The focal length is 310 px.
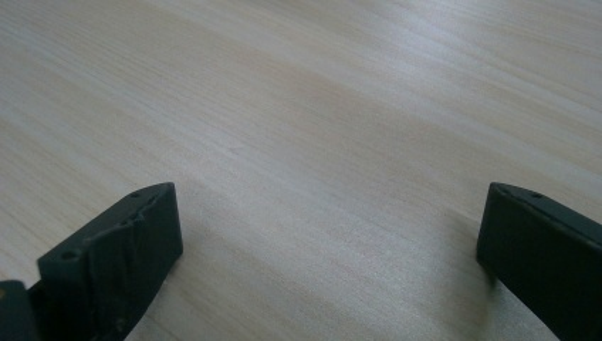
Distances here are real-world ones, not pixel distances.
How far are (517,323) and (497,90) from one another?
0.091 m

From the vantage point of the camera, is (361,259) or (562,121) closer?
(361,259)

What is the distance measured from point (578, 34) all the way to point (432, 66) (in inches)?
2.95

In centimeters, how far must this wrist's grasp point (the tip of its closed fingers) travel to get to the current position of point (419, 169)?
3.6

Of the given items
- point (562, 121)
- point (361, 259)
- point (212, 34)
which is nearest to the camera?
point (361, 259)

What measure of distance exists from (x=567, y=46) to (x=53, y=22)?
24.4 centimetres

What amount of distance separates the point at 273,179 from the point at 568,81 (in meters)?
0.134

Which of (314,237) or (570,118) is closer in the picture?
(314,237)

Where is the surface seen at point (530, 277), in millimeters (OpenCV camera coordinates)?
(52, 24, 69)

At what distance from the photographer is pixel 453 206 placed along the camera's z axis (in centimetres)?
10.8

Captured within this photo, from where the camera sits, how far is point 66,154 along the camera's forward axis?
0.382 ft

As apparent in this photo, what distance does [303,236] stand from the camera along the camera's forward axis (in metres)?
0.103

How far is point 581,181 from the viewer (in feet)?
0.365

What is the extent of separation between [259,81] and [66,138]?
0.079 m

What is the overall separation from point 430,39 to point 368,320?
0.125 metres

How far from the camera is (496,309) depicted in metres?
0.093

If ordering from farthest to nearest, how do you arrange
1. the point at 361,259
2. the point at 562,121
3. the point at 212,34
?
1. the point at 212,34
2. the point at 562,121
3. the point at 361,259

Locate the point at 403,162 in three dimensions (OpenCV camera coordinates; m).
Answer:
(0.039, -0.003, 0.115)

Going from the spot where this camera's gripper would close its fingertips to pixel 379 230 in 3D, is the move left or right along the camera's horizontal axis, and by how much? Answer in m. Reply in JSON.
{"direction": "right", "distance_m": 0.018}

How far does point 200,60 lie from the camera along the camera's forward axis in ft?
0.452

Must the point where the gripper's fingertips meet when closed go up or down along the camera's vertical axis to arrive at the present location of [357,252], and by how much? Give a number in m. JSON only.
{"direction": "down", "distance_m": 0.020}

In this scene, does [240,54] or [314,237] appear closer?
[314,237]

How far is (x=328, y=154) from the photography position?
0.117m

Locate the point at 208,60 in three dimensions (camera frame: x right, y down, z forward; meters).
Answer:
(-0.041, -0.049, 0.138)

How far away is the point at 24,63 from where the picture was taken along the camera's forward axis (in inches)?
5.38

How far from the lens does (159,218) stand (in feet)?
0.246

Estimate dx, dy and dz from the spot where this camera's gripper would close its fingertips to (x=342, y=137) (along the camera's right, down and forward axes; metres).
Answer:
(0.008, -0.019, 0.008)
